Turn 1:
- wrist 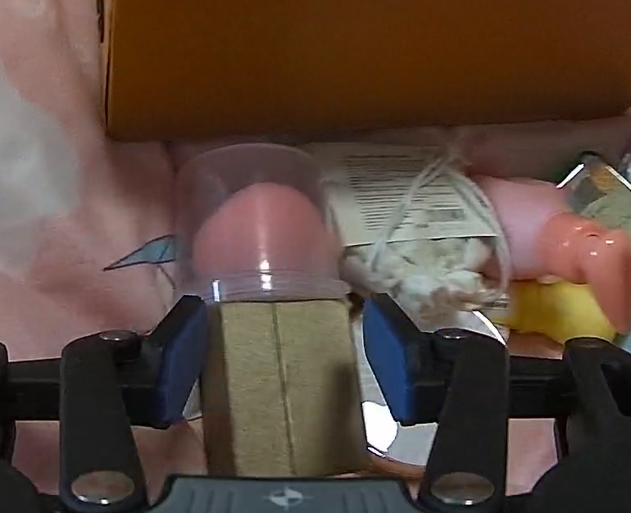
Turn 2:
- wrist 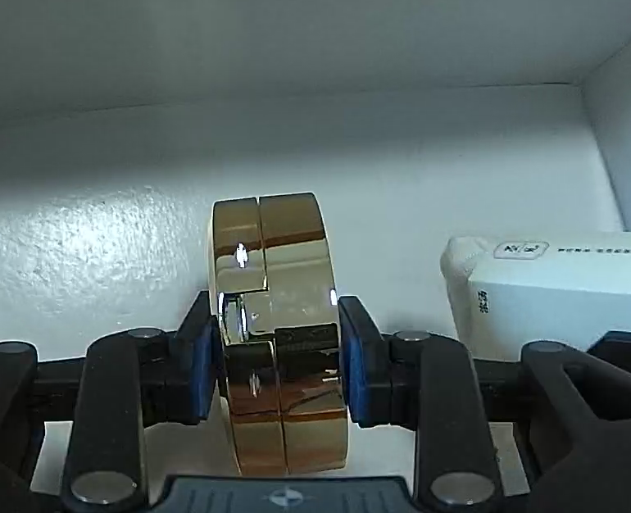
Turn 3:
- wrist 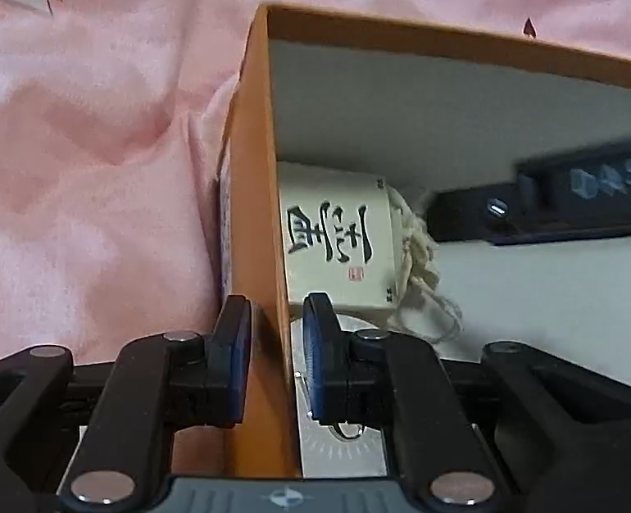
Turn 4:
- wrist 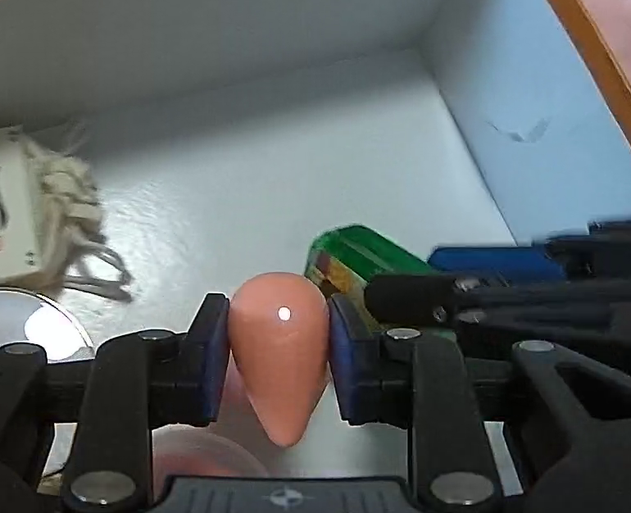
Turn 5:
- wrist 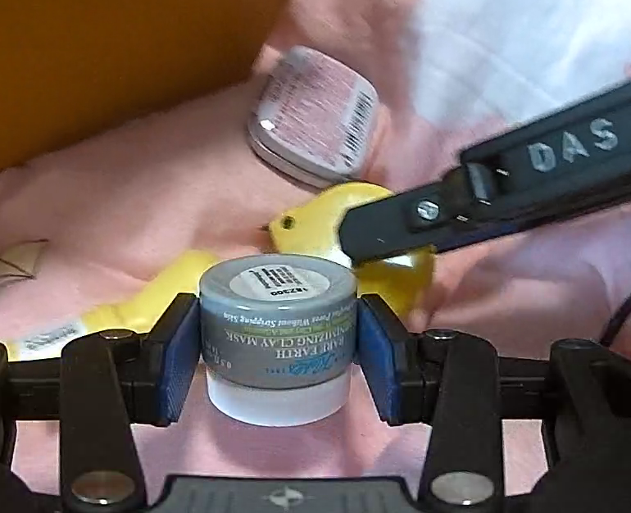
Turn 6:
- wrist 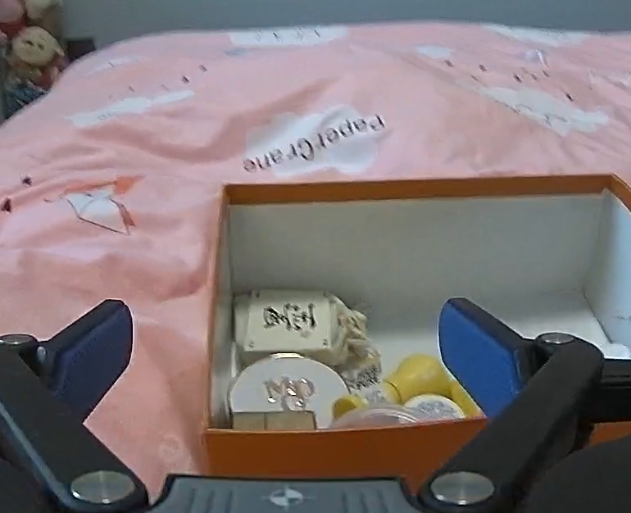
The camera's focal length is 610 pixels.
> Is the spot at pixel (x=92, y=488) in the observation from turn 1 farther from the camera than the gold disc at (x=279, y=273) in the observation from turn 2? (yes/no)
no
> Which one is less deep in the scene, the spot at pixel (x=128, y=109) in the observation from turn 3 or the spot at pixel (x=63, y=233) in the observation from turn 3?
the spot at pixel (x=63, y=233) in the observation from turn 3
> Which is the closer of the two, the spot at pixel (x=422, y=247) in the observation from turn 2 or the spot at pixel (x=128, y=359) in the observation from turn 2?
the spot at pixel (x=128, y=359) in the observation from turn 2
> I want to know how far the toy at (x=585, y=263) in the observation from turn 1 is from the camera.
about 209 mm
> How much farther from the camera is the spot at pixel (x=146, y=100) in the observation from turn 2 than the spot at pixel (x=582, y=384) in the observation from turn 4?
123 mm
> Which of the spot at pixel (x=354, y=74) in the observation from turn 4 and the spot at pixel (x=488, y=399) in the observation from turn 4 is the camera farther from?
the spot at pixel (x=354, y=74) in the observation from turn 4
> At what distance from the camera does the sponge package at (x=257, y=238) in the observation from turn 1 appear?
about 206 mm
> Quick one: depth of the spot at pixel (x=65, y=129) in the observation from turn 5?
about 214 mm
